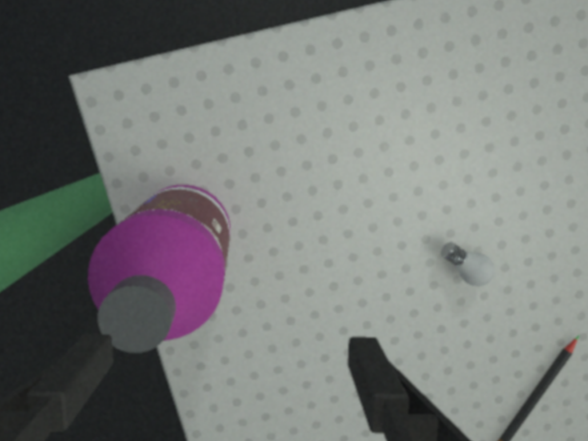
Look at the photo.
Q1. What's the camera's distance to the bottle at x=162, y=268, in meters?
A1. 0.202 meters.

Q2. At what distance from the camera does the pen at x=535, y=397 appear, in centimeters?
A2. 38.7 centimeters.

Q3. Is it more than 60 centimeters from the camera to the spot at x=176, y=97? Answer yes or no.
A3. No.

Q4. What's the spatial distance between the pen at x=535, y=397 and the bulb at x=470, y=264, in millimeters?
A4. 147 millimeters.

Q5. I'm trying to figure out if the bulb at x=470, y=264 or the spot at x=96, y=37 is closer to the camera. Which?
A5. The bulb at x=470, y=264.

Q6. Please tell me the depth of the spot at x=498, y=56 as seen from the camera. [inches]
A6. 12.8 inches.

